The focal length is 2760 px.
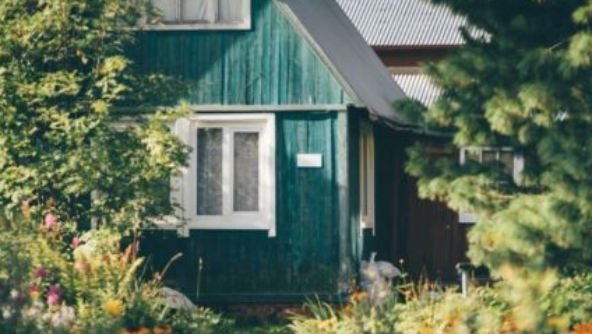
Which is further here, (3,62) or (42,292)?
(3,62)

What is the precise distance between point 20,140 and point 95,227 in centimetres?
162

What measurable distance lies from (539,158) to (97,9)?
10.5 m

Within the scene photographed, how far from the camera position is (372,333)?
2232cm

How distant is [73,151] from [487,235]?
1016cm

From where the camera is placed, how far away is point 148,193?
2950 cm

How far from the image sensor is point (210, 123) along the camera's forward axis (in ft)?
112

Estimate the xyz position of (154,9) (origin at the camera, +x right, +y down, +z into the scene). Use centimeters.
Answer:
(-165, -183, 3215)

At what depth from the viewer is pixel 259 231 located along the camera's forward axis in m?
33.8

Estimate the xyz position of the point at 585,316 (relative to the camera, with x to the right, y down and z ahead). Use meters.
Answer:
(2.19, 1.13, 20.88)

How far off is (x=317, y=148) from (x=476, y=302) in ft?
35.0

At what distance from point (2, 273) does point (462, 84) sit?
4.83 meters

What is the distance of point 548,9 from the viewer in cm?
2113

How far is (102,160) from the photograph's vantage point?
95.1ft

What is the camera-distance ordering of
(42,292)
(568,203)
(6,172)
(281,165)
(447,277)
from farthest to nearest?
(447,277)
(281,165)
(6,172)
(42,292)
(568,203)

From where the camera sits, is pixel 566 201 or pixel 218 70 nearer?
pixel 566 201

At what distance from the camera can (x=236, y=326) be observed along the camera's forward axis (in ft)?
108

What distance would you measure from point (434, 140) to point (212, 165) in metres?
10.1

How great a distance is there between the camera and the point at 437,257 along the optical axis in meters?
43.3

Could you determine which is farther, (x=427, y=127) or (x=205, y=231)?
(x=205, y=231)

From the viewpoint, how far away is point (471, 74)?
2068 cm

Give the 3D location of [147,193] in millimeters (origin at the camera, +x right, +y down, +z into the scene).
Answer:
(-1585, 283, 29483)

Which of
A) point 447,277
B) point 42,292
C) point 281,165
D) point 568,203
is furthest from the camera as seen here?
point 447,277
